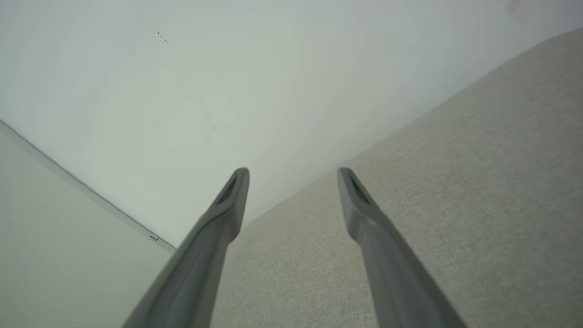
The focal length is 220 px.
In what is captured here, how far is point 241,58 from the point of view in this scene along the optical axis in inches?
22.26

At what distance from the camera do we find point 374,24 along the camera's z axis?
1.597ft

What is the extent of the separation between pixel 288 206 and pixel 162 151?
51.5 centimetres

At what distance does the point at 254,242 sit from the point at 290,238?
124 millimetres

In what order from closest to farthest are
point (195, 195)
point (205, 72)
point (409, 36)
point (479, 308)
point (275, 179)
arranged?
point (479, 308) → point (409, 36) → point (205, 72) → point (275, 179) → point (195, 195)

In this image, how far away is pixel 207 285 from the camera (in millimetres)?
63

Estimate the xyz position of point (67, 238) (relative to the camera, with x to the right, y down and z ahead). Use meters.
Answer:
(-0.804, 0.280, 0.759)

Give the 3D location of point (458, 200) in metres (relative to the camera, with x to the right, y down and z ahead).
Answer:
(0.175, 0.040, 0.225)

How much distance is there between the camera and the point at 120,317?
2.470ft

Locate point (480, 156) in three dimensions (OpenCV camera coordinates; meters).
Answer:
(0.216, -0.006, 0.245)

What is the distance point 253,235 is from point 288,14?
512 millimetres

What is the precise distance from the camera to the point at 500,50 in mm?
469

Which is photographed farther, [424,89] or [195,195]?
[195,195]

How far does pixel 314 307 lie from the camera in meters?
0.25

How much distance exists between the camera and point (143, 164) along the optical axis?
792 mm

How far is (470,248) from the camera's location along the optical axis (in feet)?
0.61

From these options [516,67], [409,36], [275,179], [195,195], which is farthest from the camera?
[195,195]

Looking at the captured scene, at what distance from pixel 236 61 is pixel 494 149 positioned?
0.55m

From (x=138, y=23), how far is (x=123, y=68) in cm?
14.2

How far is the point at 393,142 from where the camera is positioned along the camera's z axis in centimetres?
39.5

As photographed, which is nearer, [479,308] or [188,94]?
[479,308]

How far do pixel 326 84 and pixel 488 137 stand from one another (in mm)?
380

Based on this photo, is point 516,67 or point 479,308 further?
point 516,67
